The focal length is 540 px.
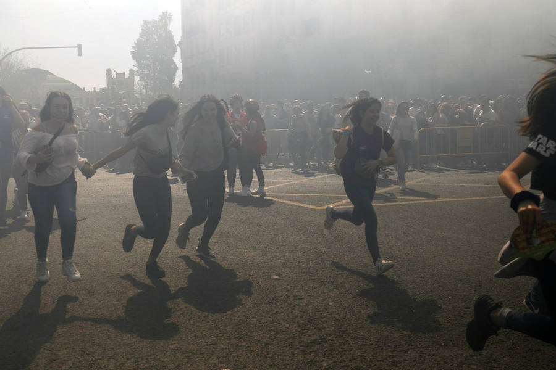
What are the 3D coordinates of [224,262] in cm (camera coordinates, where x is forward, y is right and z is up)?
(514, -51, -73)

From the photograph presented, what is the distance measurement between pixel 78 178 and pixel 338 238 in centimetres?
971

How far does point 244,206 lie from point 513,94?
2124 centimetres

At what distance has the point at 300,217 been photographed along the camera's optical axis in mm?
7262

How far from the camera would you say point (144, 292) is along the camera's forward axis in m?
4.29

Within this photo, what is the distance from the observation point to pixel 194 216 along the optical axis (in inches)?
208

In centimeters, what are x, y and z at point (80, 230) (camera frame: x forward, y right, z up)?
(680, -248, -57)

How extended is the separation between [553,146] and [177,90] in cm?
7140

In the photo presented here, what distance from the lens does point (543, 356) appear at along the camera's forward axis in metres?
3.01

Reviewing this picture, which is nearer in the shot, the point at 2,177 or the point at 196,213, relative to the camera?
the point at 196,213

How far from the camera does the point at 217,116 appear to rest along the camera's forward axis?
5.45 metres

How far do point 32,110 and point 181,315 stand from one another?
33.0 ft

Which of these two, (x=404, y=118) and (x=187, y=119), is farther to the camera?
(x=404, y=118)

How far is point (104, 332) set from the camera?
11.4ft

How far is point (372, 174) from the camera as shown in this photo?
4.77 metres

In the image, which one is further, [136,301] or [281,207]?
[281,207]

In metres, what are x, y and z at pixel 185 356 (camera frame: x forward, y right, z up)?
(3.08, -0.52, -0.97)

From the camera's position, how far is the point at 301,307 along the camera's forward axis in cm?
384

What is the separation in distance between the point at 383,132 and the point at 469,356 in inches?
94.5

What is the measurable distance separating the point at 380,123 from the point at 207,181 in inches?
326

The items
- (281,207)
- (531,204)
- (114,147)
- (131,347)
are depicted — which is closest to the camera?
(531,204)

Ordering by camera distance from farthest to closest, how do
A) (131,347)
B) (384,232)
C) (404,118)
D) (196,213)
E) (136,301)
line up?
1. (404,118)
2. (384,232)
3. (196,213)
4. (136,301)
5. (131,347)

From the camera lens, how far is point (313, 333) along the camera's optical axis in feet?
11.1
